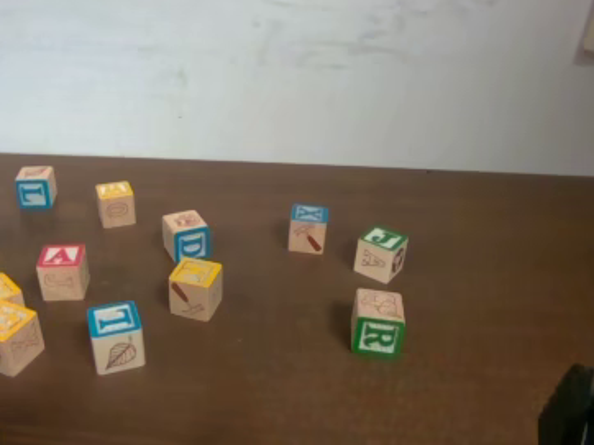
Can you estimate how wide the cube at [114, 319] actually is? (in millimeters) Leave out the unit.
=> 29
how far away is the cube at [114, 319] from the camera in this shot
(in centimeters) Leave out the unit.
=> 32.9
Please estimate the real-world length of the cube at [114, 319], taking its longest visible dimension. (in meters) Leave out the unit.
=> 0.042
